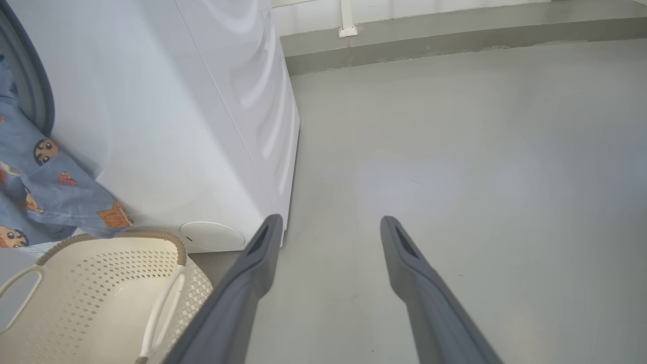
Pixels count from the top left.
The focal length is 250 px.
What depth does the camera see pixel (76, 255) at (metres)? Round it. 0.39 metres
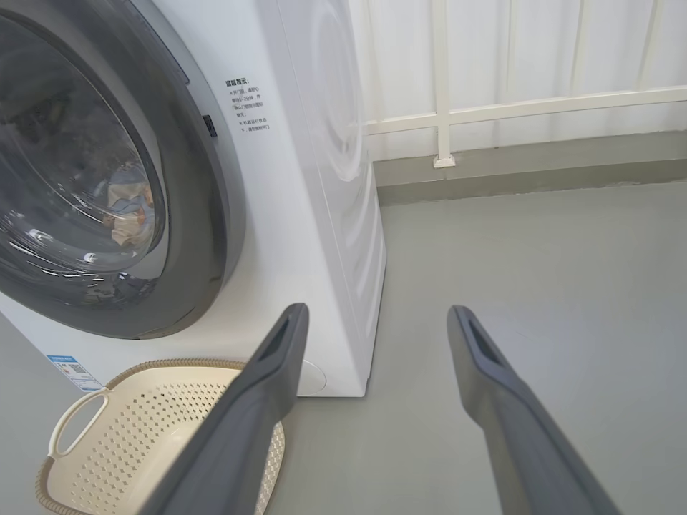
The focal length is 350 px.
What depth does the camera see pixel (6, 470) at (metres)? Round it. 0.60 metres
